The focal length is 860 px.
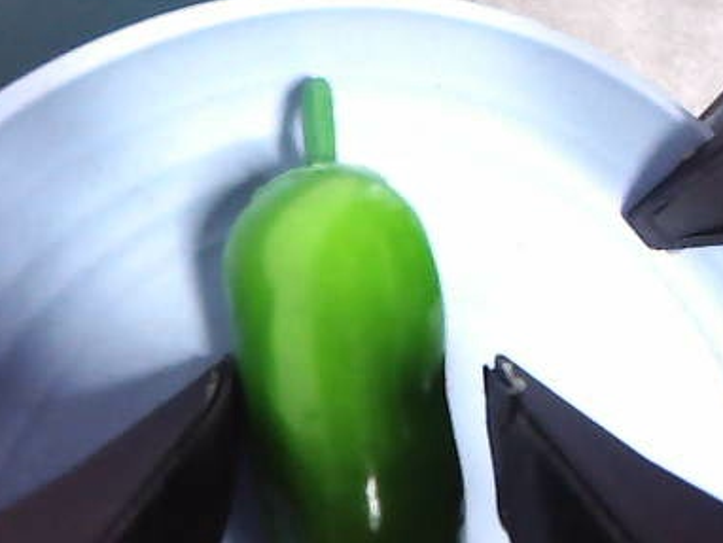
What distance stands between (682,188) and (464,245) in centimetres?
4.2

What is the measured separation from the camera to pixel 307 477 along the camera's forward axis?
0.118 m

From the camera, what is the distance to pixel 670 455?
17.0 centimetres

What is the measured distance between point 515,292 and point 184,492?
0.283 ft

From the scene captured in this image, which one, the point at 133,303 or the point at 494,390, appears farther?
the point at 133,303

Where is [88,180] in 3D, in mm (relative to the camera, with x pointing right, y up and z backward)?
(-43, 14, -136)

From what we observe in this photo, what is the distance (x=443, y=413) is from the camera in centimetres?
12.8

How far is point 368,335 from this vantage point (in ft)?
0.391

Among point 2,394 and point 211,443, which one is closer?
point 211,443

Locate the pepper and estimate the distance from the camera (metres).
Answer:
(341, 326), 0.119 metres

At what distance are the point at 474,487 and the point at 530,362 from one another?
0.089ft

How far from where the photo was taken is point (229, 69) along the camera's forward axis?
5.47 inches

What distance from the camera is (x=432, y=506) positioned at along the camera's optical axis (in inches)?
4.76

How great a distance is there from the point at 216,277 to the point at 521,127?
0.215 feet

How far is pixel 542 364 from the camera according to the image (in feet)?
0.551

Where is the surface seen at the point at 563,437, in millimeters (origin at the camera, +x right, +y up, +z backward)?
(24, -19, -102)

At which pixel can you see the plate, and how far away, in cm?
[29,288], 13.7 cm

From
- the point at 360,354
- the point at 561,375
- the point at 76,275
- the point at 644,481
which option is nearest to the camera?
the point at 644,481

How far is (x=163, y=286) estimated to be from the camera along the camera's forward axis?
147 mm
